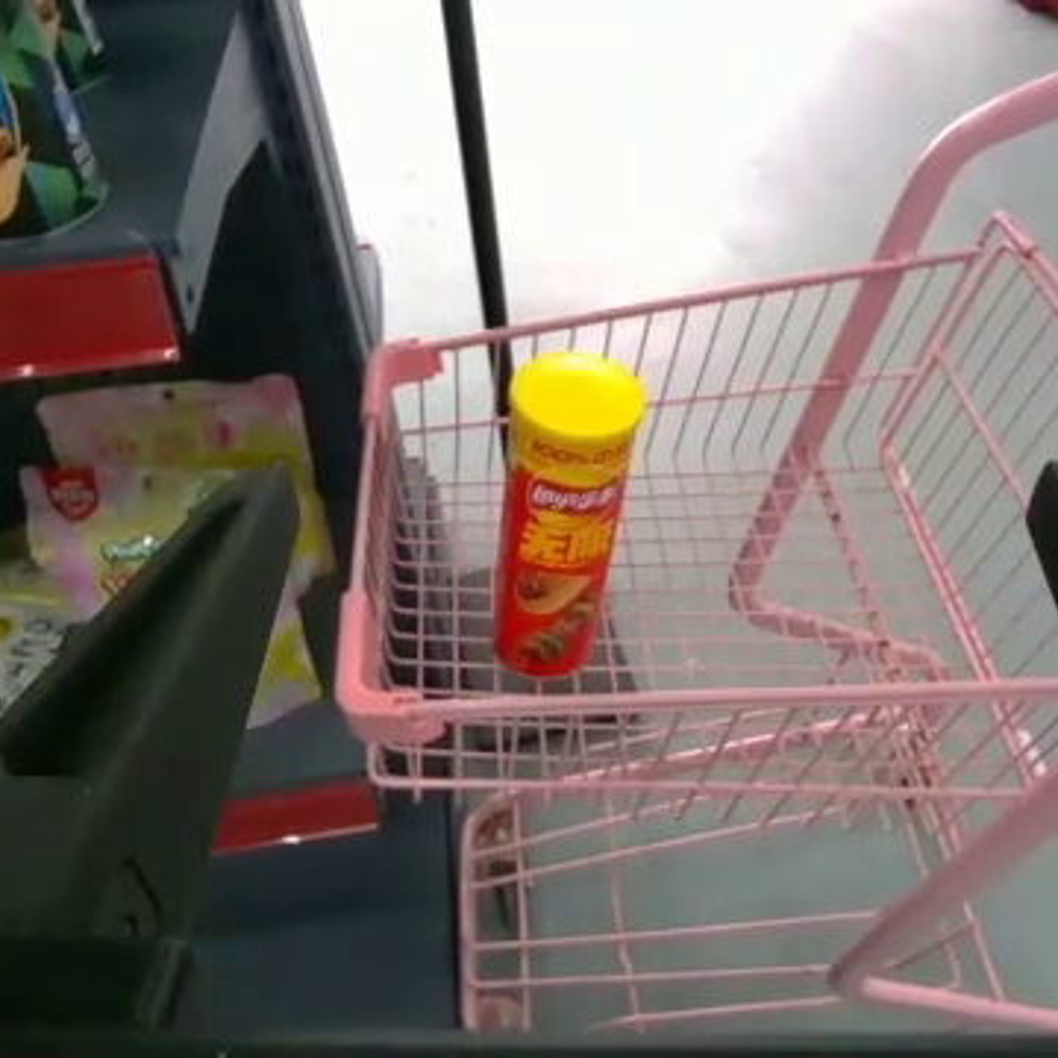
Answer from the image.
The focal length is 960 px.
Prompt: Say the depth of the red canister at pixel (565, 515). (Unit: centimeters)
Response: about 51 centimeters

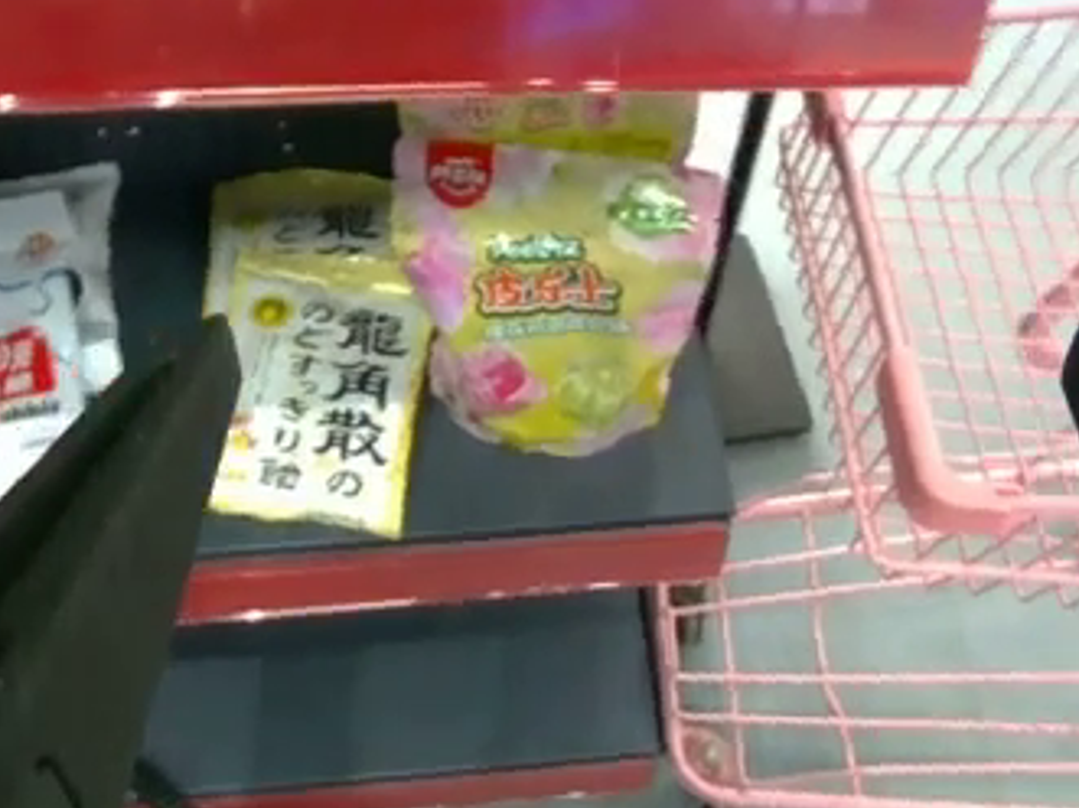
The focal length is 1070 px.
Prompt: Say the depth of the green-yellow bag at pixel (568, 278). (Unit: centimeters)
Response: about 58 centimeters

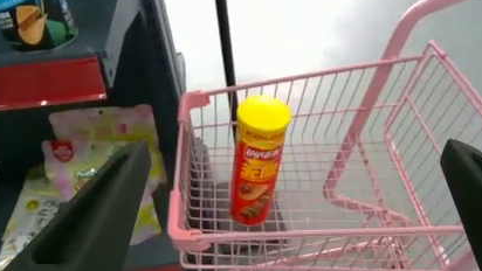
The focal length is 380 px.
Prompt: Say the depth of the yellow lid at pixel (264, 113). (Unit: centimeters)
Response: about 48 centimeters

